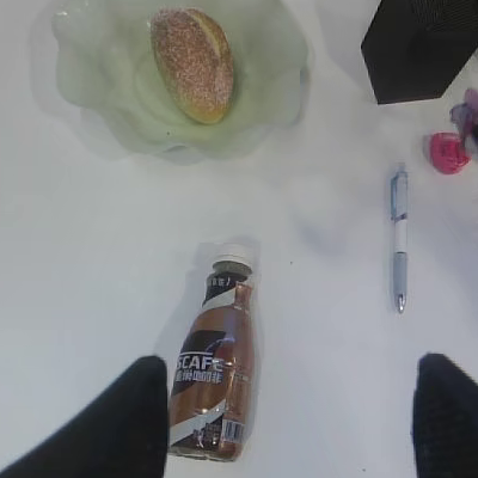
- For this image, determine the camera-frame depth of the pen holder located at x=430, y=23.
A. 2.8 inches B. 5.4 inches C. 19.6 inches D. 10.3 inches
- C.
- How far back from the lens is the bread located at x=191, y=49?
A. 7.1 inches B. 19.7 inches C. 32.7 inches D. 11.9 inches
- B.
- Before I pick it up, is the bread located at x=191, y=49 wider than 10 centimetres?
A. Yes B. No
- B.
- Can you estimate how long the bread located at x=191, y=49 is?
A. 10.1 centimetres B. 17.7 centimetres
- A.
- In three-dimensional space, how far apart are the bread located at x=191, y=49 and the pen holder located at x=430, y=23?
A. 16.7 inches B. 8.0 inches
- B.
